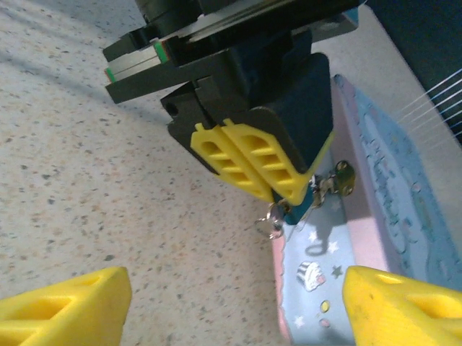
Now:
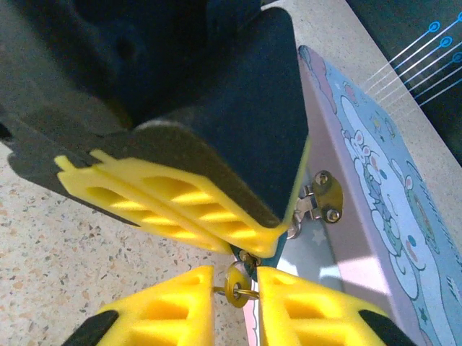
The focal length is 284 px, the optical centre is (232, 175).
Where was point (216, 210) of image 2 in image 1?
[273, 161]
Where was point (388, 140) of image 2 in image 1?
[403, 153]
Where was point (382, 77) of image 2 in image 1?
[418, 107]
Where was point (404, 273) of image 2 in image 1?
[395, 236]
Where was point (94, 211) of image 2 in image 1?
[171, 182]
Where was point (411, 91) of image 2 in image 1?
[446, 121]
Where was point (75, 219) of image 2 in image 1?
[159, 186]
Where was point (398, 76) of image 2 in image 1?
[434, 106]
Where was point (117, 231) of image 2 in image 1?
[185, 199]
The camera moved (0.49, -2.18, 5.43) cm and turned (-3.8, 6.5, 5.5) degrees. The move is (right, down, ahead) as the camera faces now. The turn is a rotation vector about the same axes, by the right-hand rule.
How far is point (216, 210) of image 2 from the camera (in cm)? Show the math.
Same point in image 1: (273, 161)
Lens distortion: small
Corrected for the turn = (273, 161) rotated by (3.8, -6.5, -5.5) degrees = (238, 140)
Parallax in y = 140 - 210 = -70 px
Pixels from centre = 140 - 175 = -35 px
Depth = (focal length * move down - pixels from centre * move ahead) / parallax = (284 * (-2.18) - (-35) * 5.43) / (-70) = (-619.12 - (-190.05)) / (-70) = -429.07 / (-70) = 6.1 cm
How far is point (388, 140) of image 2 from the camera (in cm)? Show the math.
Same point in image 1: (403, 153)
Lens distortion: small
Corrected for the turn = (403, 153) rotated by (3.8, -6.5, -5.5) degrees = (359, 122)
Parallax in x = 359 - 388 = -29 px
Pixels from centre = 359 - 232 = 127 px
Depth = (focal length * move right - pixels from centre * move ahead) / parallax = (284 * 0.49 - 127 * 5.43) / (-29) = (139.16 - 689.61) / (-29) = -550.45 / (-29) = 19.0 cm
